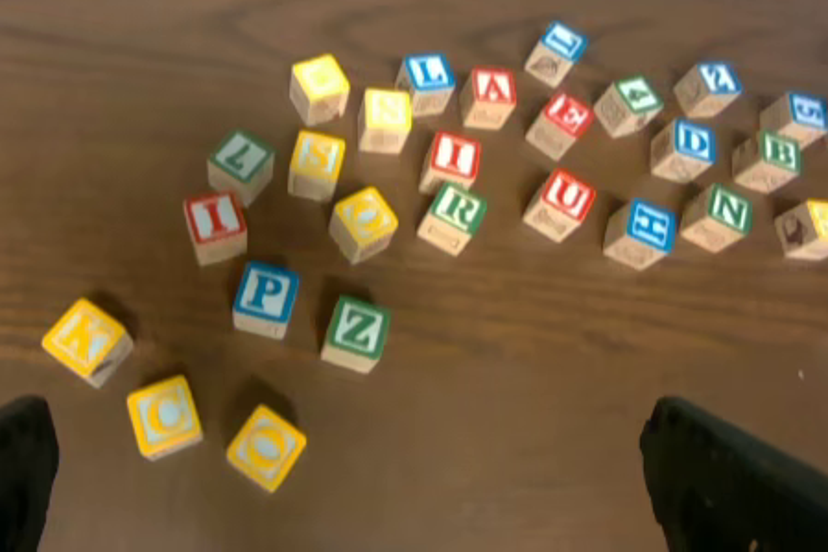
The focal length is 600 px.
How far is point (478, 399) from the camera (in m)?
0.349
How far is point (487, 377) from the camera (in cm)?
35.5
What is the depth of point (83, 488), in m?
0.299
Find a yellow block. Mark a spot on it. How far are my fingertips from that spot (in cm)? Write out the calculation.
Where the fingertips would meet: pixel (337, 432), depth ~ 9.5 cm
Yellow block: pixel (268, 447), depth ~ 29.2 cm
Ahead = object depth - fingertip depth = 29.2 - 9.5 = 19.7 cm
Right of the fingertips ~ -3.6 cm
Down from the fingertips ~ 7.7 cm
Total distance = sqrt(ahead**2 + right**2 + down**2) = sqrt(19.7**2 + (-3.6)**2 + 7.7**2) = 21.5 cm
